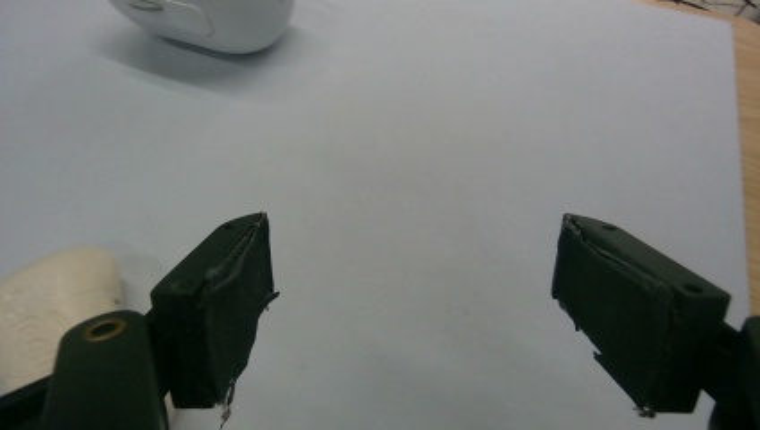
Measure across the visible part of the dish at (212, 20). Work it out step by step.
Real span: about 9.5 cm
Edge pixels: (140, 26), (287, 26)
Span in the image = 287 - 140 = 147 px
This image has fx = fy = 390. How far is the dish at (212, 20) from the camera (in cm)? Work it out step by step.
Depth = focal length * real span / span in the image = 390 * 9.5 / 147 = 25.2 cm
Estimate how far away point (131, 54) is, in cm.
27.7
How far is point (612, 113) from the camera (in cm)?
25.0
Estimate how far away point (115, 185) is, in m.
0.21
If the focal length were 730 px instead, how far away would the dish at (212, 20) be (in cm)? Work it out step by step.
Depth = focal length * real span / span in the image = 730 * 9.5 / 147 = 47.2 cm
